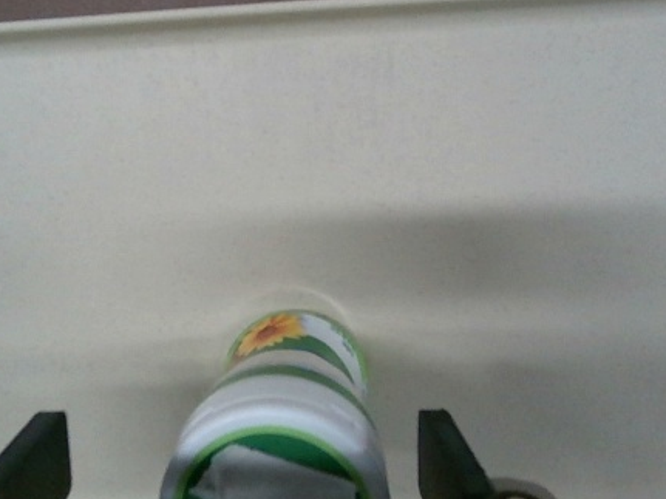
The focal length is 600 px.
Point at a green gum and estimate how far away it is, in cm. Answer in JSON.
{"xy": [280, 456], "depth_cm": 13.1}
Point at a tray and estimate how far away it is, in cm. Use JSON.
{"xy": [14, 195], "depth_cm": 21.8}
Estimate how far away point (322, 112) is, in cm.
20.6
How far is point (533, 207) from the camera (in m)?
0.205
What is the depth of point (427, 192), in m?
0.207
